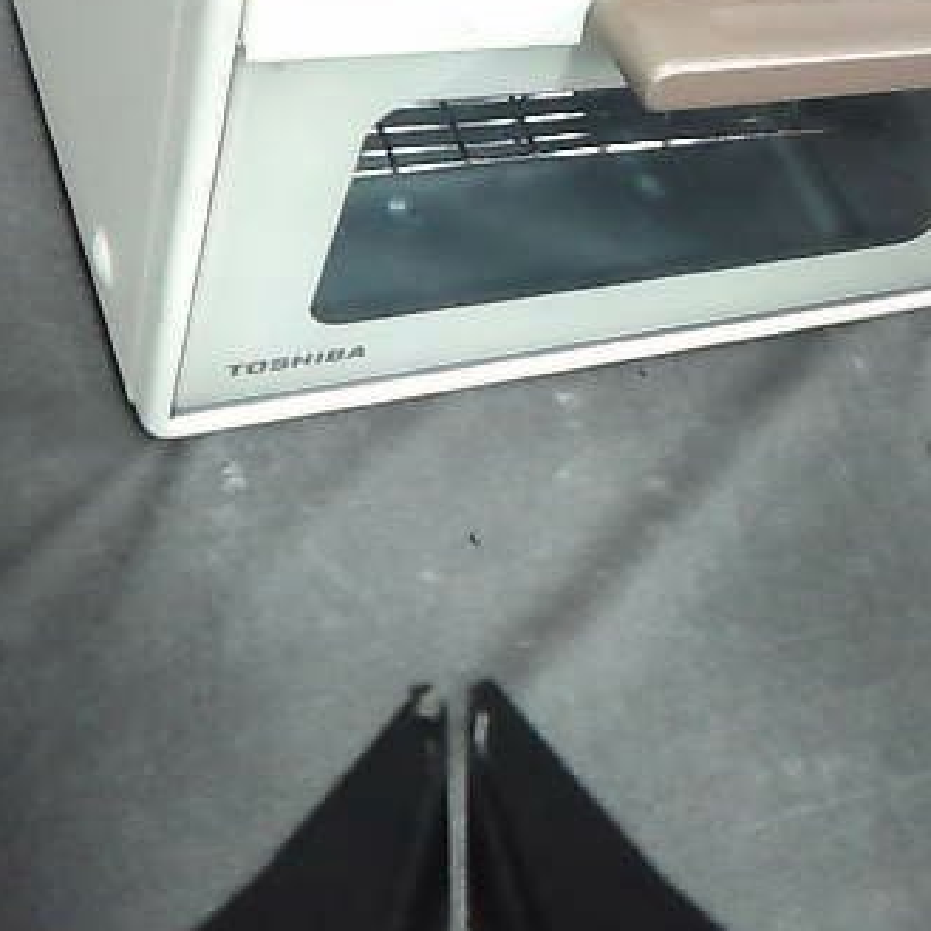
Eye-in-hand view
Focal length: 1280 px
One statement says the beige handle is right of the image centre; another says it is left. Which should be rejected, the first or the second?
the second
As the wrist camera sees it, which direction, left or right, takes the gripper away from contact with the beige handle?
left
